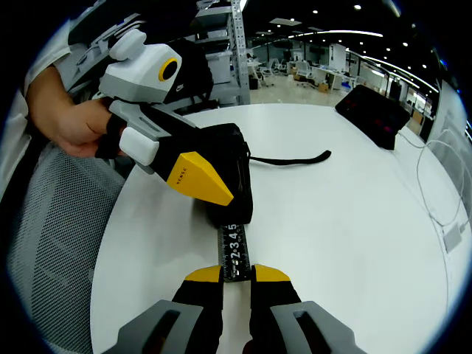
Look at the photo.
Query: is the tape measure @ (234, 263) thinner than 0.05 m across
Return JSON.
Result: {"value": true}
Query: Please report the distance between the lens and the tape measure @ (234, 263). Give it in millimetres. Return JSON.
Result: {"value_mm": 113}
